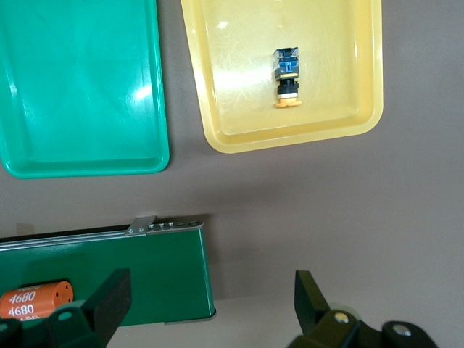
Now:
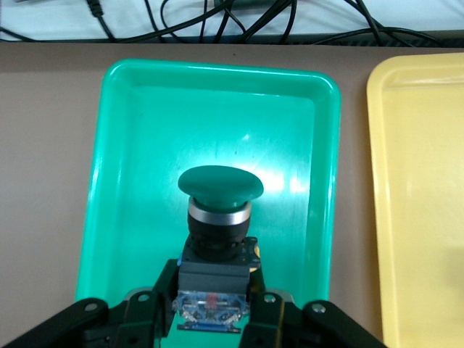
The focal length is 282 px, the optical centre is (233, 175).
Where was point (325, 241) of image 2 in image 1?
[155, 61]
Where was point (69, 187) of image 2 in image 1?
out of view
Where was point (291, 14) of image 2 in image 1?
out of view
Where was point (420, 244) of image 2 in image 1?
[232, 58]
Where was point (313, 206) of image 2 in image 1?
[148, 38]
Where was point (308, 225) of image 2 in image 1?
[149, 54]
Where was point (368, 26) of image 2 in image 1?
out of view
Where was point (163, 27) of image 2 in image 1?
out of view
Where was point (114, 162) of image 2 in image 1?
out of view
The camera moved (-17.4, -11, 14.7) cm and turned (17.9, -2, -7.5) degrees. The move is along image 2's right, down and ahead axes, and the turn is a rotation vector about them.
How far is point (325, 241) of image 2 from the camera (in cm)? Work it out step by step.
In image 1: (155, 61)
Lens distortion: small
Corrected for the turn = (155, 61) rotated by (-17.9, 2, 7.5) degrees = (180, 147)
Parallax in x = 180 - 325 = -145 px
Pixels from centre = 180 - 233 = -53 px
Depth = (focal length * move right - pixels from centre * move ahead) / parallax = (282 * (-17.4) - (-53) * 14.7) / (-145) = (-4906.8 - (-779.1)) / (-145) = -4127.7 / (-145) = 28.5 cm
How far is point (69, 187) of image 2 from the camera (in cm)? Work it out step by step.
In image 1: out of view, so can't triangulate
Depth: about 31.4 cm
